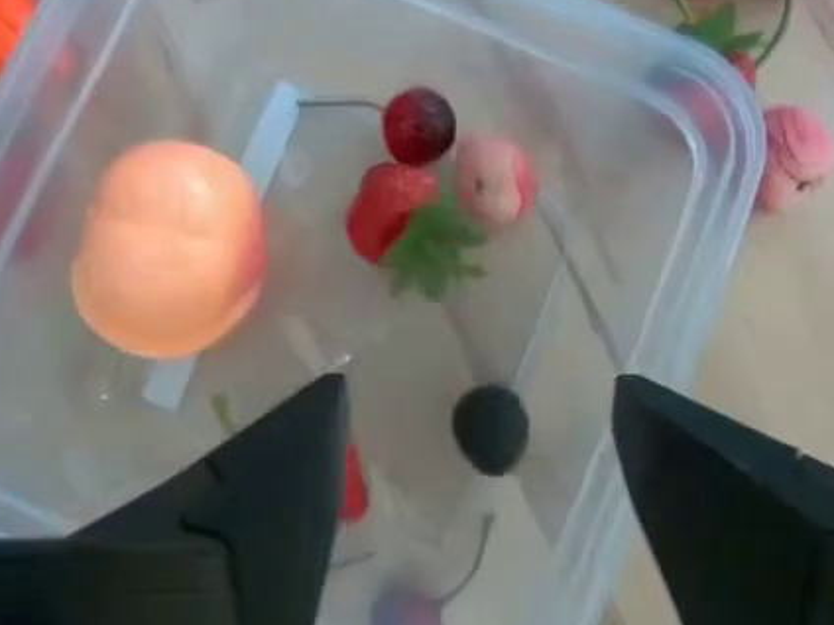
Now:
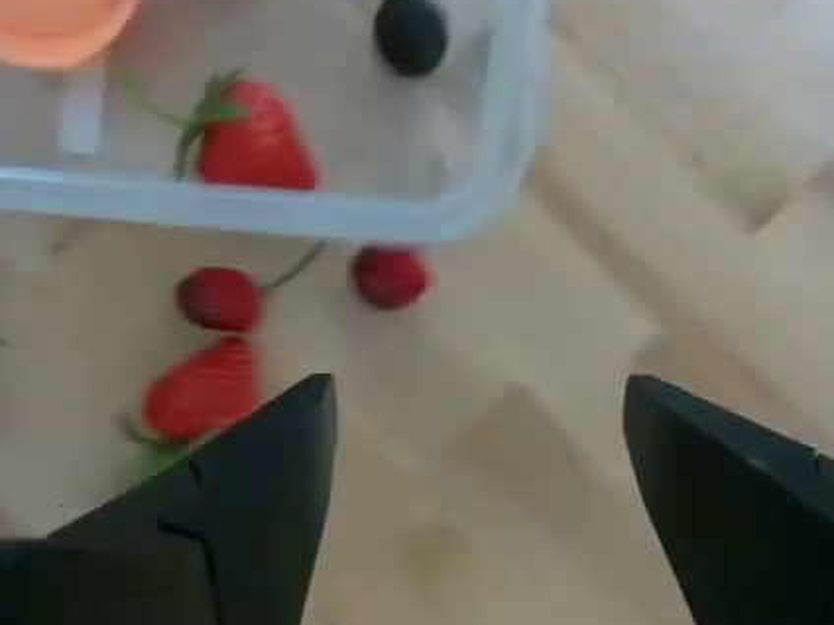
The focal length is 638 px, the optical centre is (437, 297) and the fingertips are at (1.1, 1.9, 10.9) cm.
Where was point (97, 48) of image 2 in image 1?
[199, 345]
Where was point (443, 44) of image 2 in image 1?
[522, 444]
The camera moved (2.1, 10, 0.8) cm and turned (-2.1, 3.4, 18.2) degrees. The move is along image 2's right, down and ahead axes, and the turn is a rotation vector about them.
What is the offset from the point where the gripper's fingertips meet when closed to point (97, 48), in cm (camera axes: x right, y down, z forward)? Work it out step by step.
In image 1: (199, 345)
Lens distortion: small
With the camera's turn undone = (199, 345) rotated by (2.1, -3.4, -18.2) degrees = (181, 402)
Parallax in y = 402 - 48 = 354 px
Pixels from centre = 402 - 297 = 105 px
Depth = (focal length · move down - pixels from centre · move ahead) / parallax = (638 · 10 - 105 · 0.8) / 354 = (6380 - 84) / 354 = 6296 / 354 = 17.8 cm
Right of the camera = (x - centre x) · depth / focal length = (97 - 437) · 17.8 / 638 = -9.5 cm
Down from the camera = (y - centre y) · depth / focal length = (48 - 297) · 17.8 / 638 = -6.9 cm
Offset = (right, down, depth) - fingertips = (-9.5, -6.9, 17.8) - (1.1, 1.9, 10.9) = (-10.6, -8.8, 6.9) cm
Is that point where the fingertips would close? no
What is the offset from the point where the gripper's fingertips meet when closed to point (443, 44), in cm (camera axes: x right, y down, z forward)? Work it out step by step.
In image 1: (522, 444)
Lens distortion: small
With the camera's turn undone = (522, 444) rotated by (2.1, -3.4, -18.2) degrees = (521, 391)
Parallax in y = 391 - 44 = 347 px
Pixels from centre = 391 - 297 = 94 px
Depth = (focal length · move down - pixels from centre · move ahead) / parallax = (638 · 10 - 94 · 0.8) / 347 = (6380 - 75.2) / 347 = 6304.8 / 347 = 18.2 cm
Right of the camera = (x - centre x) · depth / focal length = (443 - 437) · 18.2 / 638 = 0.2 cm
Down from the camera = (y - centre y) · depth / focal length = (44 - 297) · 18.2 / 638 = -7.2 cm
Offset = (right, down, depth) - fingertips = (0.2, -7.2, 18.2) - (1.1, 1.9, 10.9) = (-0.9, -9.1, 7.3) cm
Is that point where the fingertips would close? no
